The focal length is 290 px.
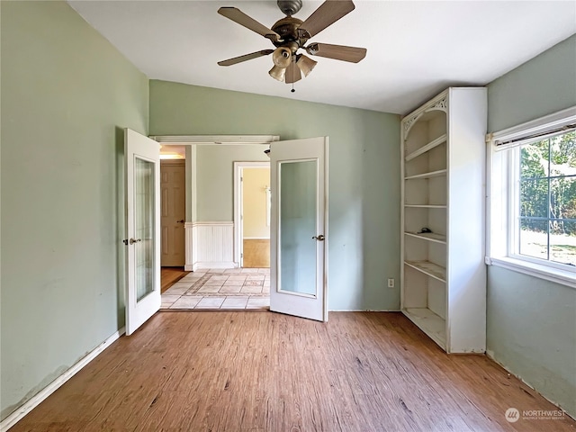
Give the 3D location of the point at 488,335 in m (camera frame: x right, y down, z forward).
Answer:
(1.75, 1.04, 2.53)

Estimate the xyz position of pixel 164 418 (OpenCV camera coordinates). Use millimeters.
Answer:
(-746, 1223, 1748)

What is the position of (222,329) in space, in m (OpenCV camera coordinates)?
(-0.67, 1.18, 2.99)

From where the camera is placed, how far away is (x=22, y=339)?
1793 mm

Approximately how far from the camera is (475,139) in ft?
8.26

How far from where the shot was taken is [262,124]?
11.5 ft

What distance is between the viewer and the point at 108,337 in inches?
105

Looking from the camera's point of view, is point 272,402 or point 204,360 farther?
point 204,360

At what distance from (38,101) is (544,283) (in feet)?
11.8

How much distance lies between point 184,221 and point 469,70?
514 centimetres

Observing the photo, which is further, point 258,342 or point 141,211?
point 141,211

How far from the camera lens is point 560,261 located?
79.0 inches

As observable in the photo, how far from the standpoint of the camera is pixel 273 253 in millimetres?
3484

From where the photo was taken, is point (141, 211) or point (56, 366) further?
point (141, 211)

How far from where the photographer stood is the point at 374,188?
351cm

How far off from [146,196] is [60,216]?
1.23 meters

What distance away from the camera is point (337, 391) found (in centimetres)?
200

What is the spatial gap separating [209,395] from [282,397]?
495 mm

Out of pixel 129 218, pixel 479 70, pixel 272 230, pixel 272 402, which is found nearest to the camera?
pixel 272 402

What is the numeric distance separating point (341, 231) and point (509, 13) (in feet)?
7.76

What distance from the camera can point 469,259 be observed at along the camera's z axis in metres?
2.54

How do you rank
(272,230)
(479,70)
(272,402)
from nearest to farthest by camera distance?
(272,402), (479,70), (272,230)

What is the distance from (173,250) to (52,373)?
13.3 ft
